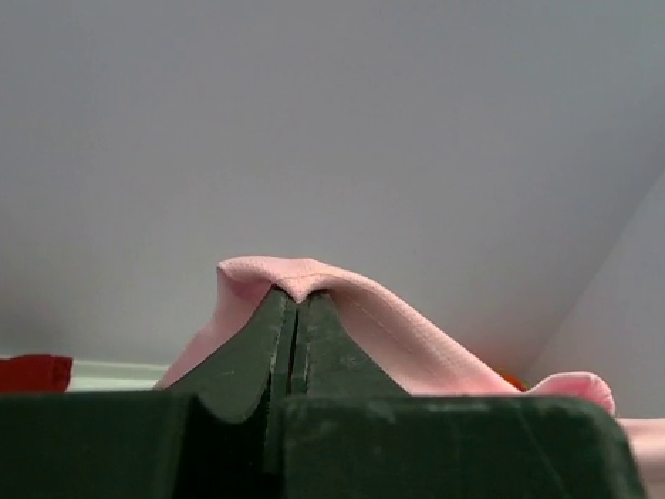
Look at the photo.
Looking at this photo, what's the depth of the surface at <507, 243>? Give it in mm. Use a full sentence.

The surface at <507, 243> sits 988 mm from the camera.

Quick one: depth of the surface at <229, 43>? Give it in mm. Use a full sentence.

The camera sees the surface at <229, 43> at a depth of 667 mm.

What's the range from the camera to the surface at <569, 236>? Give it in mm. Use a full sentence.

Along the camera's viewing axis, the surface at <569, 236> is 1020 mm out.

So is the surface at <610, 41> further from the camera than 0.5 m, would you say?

Yes

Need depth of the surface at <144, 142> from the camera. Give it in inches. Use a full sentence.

The camera is separated from the surface at <144, 142> by 28.2 in.

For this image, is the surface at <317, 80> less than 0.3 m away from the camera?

No

